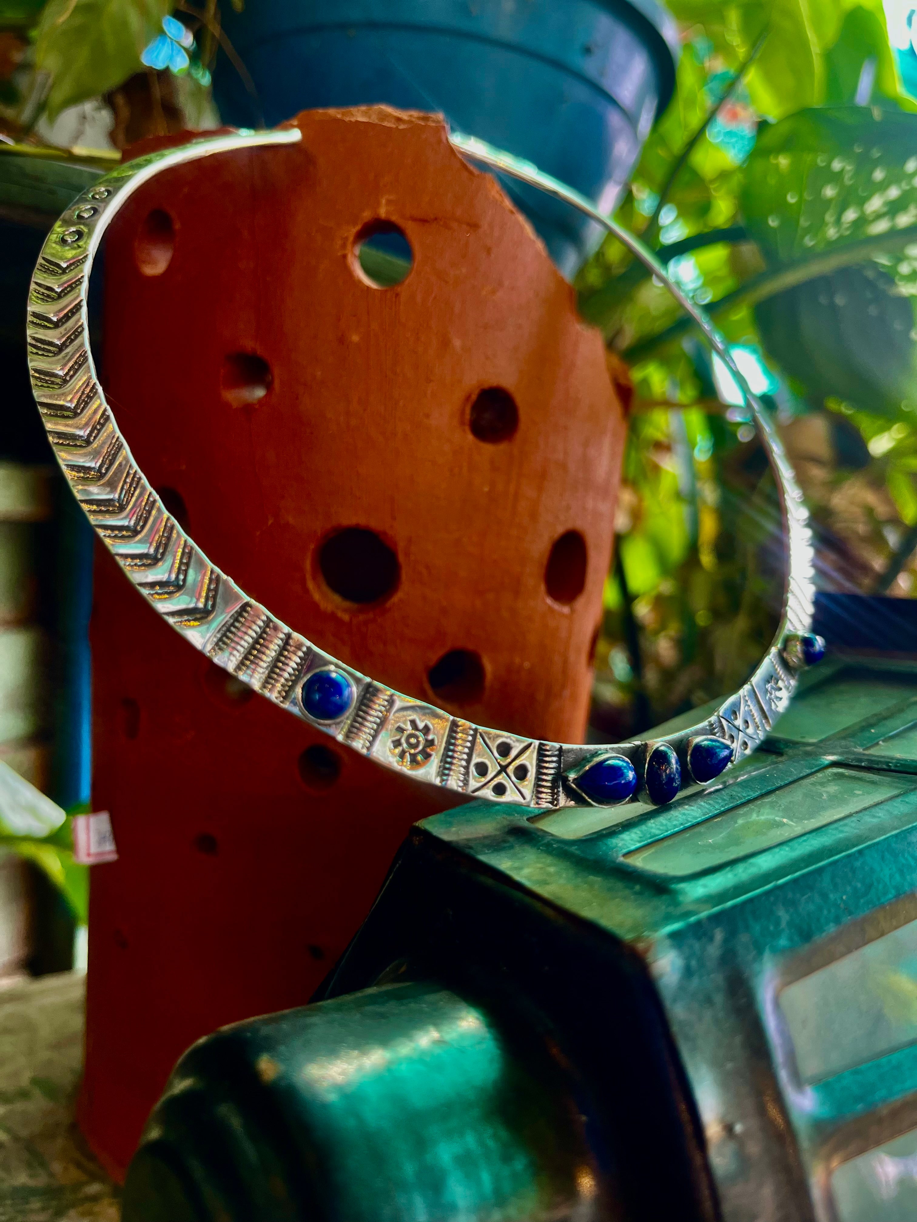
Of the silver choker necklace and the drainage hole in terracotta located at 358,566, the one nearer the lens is the silver choker necklace.
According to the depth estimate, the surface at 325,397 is 21 centimetres from the camera.
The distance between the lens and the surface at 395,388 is 21 centimetres.
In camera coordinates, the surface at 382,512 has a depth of 21 centimetres.
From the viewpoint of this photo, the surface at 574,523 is 23 centimetres away.
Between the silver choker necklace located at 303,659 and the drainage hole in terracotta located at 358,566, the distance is 4 centimetres.
